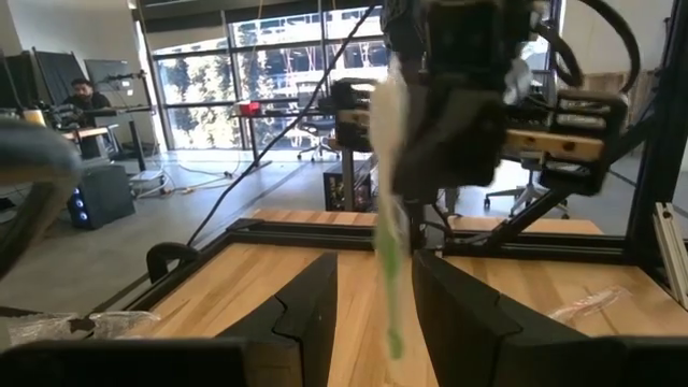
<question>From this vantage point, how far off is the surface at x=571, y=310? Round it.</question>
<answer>About 0.45 m.</answer>
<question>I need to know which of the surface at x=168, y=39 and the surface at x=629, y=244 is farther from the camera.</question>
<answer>The surface at x=168, y=39.</answer>
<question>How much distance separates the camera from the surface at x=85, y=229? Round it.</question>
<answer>About 3.23 m.</answer>
